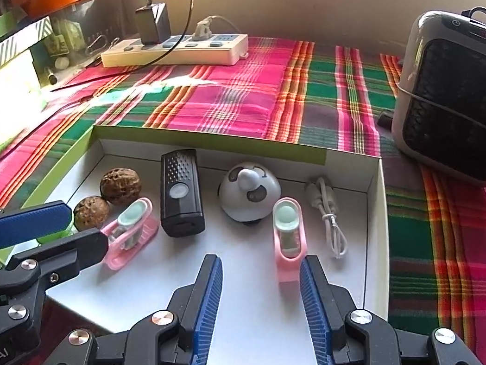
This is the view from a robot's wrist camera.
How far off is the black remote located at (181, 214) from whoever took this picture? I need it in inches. It's 6.6 in away.
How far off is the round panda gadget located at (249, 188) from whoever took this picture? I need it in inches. It's 7.2 in away.
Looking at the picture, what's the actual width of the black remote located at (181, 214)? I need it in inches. Best guess: 1.0 in.
